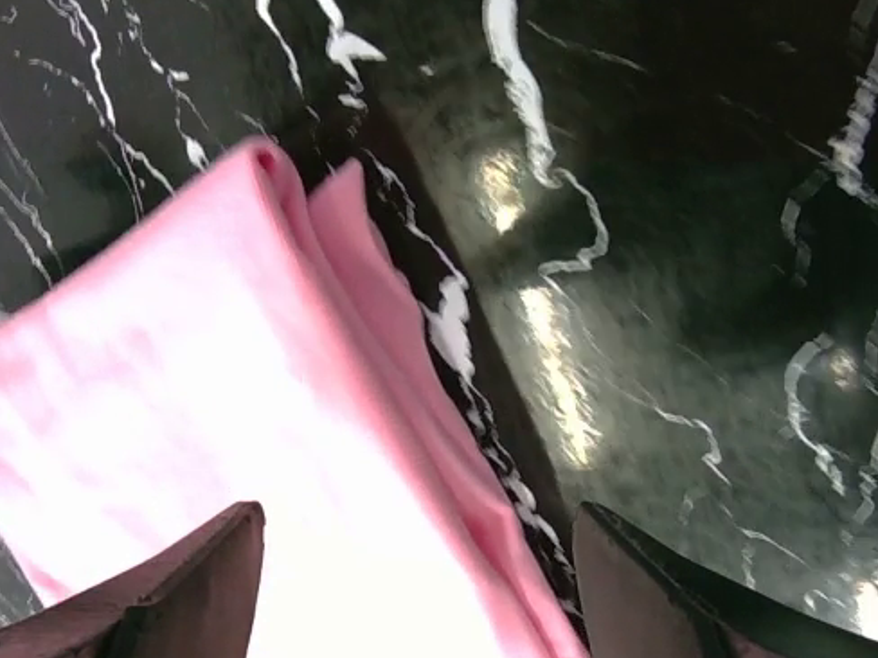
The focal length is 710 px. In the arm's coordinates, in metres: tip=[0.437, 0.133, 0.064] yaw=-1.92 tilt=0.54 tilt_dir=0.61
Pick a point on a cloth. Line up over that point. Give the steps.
Cloth: pixel (234, 356)
Where the gripper would land: (506, 401)
Offset right in the picture ≈ -0.063 m
Offset up in the picture ≈ 0.014 m
Picture right, in the arm's axes = (cos(yaw), sin(yaw)) = (cos(-1.92), sin(-1.92)) = (-0.342, -0.940)
Picture up, in the arm's axes = (-sin(yaw), cos(yaw)) = (0.940, -0.342)
Move = offset right × picture right + offset up × picture up = -0.063 × (-0.342, -0.940) + 0.014 × (0.940, -0.342) = (0.035, 0.054) m
Target = tip + move = (0.437, 0.133) + (0.035, 0.054) = (0.472, 0.187) m
Distance to move = √(0.035² + 0.054²) = 0.064 m
Already lined up (within 0.02 m)? 0.064 ≥ 0.02, so no
